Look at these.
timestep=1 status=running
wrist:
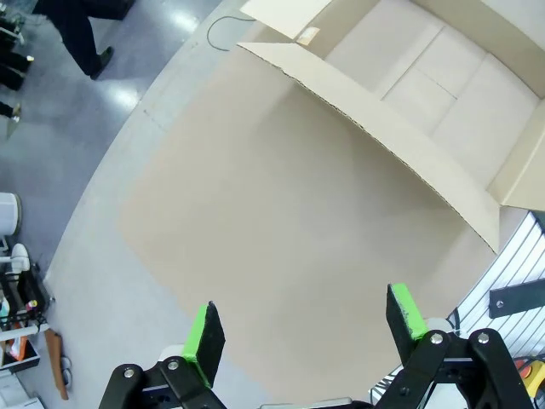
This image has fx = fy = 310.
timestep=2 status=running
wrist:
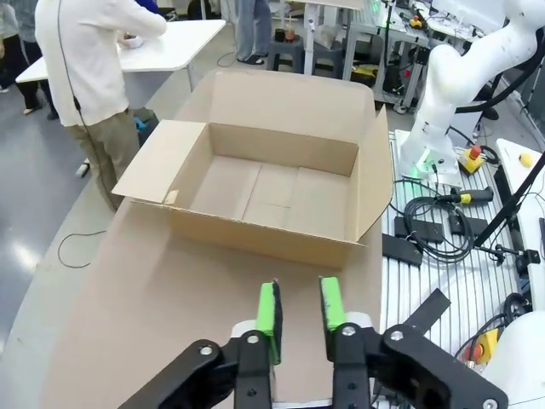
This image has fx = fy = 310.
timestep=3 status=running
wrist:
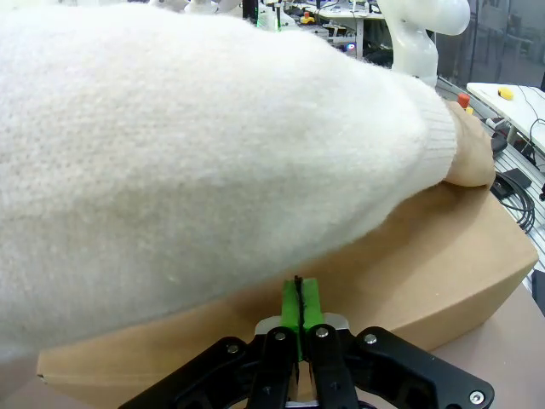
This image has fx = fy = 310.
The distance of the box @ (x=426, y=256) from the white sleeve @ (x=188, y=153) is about 6.5 inches.
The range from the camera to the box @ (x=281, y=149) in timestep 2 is 27.9 inches.
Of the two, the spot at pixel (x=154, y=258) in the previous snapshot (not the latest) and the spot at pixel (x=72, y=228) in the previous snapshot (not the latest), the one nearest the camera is the spot at pixel (x=154, y=258) in the previous snapshot (not the latest).
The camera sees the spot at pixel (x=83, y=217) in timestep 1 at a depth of 71.7 inches.
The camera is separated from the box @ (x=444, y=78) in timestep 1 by 16.6 inches.
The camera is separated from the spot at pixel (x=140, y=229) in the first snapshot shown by 23.1 inches.
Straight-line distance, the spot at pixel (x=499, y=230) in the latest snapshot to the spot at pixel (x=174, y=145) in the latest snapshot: 9.0 inches.
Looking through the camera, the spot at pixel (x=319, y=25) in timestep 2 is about 91.8 inches away.
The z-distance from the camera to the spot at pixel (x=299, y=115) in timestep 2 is 26.0 inches.
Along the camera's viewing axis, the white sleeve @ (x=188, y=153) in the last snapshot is 2.7 inches out.
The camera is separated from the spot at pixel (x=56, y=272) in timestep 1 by 75.5 inches.
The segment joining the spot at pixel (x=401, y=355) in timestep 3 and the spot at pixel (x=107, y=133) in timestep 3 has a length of 4.0 inches.
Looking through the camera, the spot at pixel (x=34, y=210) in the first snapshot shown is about 81.4 inches away.
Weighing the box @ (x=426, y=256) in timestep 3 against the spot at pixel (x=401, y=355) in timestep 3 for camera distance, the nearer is the spot at pixel (x=401, y=355) in timestep 3.
